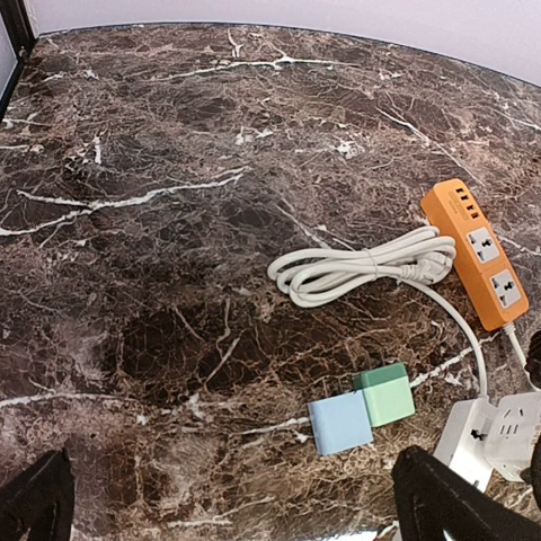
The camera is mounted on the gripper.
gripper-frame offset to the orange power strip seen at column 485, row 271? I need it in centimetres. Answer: Measured from the fingertips in the tool frame, the orange power strip seen at column 485, row 271 lies 24.4 cm right, 4.2 cm down and 23.1 cm forward.
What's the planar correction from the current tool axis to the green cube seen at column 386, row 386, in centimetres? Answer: To line the gripper up with the green cube seen at column 386, row 386 in its own frame, it should move 11.8 cm right and 10.5 cm down.
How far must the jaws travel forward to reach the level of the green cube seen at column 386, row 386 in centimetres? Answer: Something like 15.4 cm.
